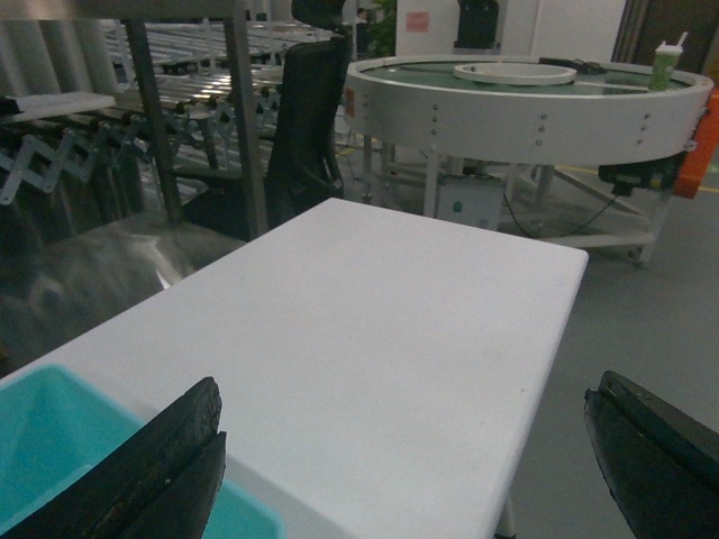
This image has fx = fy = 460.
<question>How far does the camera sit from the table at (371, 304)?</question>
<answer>Depth: 59 centimetres.</answer>
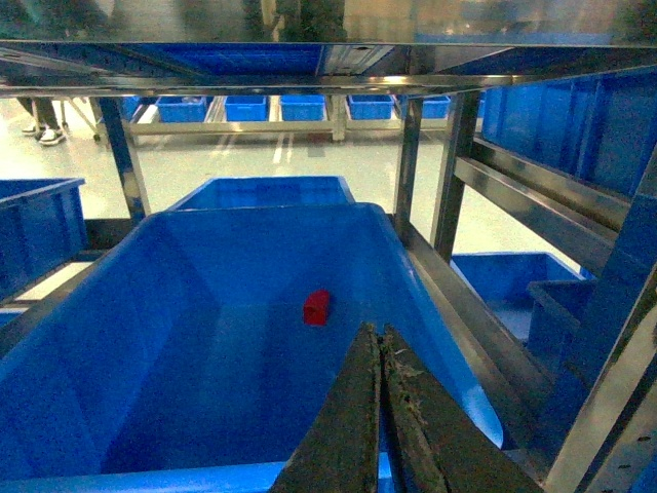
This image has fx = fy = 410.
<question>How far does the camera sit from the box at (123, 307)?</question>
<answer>Depth: 46 centimetres.</answer>
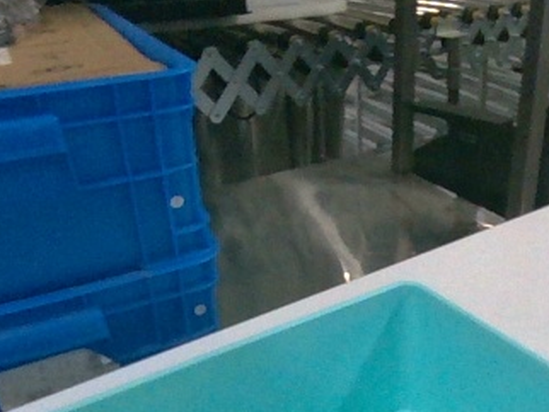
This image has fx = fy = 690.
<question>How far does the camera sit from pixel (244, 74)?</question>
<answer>Depth: 160 centimetres.</answer>
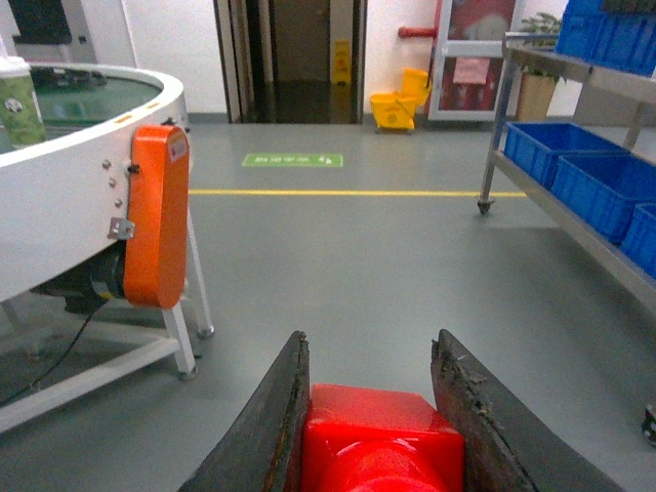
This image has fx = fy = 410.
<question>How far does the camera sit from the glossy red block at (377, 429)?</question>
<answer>Depth: 8 centimetres.</answer>
